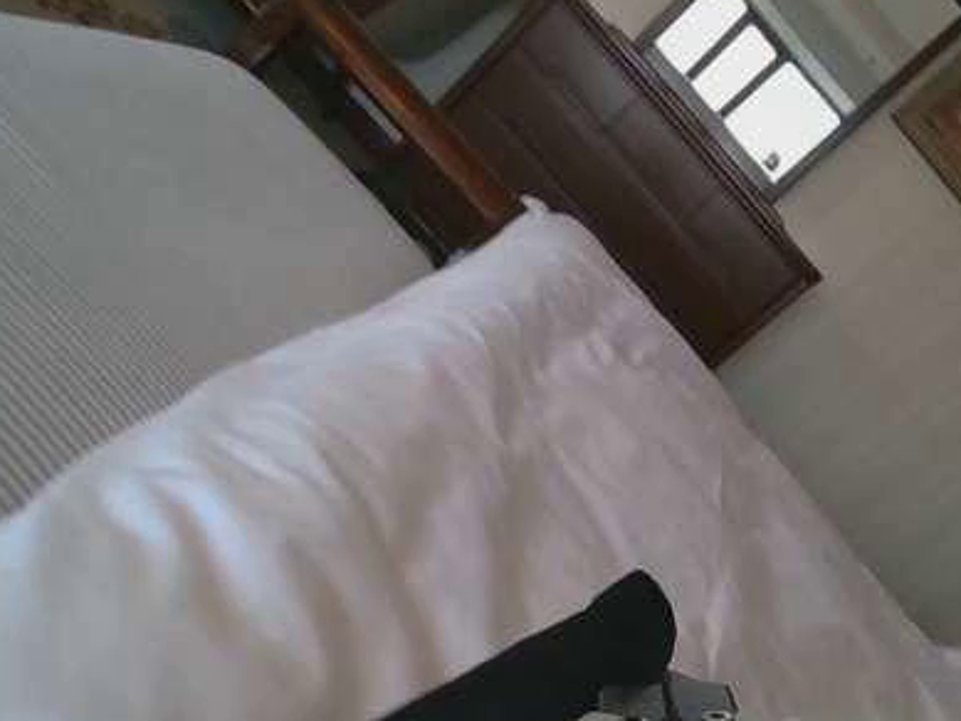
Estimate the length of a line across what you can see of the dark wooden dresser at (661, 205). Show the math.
Physical size ≈ 113.7 cm
Opposite edges: (498, 42), (772, 316)
Size in the image = √((772 − 498)² + (316 − 42)²) = 387 px
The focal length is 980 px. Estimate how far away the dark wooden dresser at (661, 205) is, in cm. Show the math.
Distance = focal length × physical size ÷ size in the image = 980 × 113.7 ÷ 387 = 287.9 cm
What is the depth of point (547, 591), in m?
0.541
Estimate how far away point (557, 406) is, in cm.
82.7
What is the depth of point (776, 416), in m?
3.577
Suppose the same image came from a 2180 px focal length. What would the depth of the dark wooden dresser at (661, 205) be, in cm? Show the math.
Distance = focal length × physical size ÷ size in the image = 2180 × 113.7 ÷ 387 = 640.5 cm
